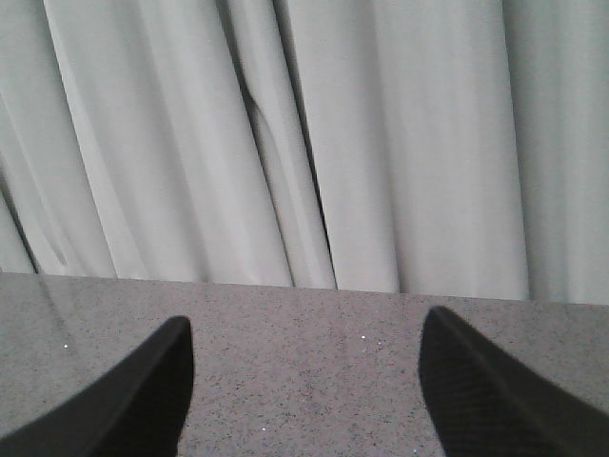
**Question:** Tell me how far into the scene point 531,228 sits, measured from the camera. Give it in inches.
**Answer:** 23.1 inches

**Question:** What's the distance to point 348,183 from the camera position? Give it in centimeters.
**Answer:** 63.6 centimeters

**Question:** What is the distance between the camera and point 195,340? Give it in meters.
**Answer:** 0.656 meters

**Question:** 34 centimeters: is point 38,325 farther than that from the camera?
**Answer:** yes

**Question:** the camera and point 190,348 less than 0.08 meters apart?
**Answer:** no

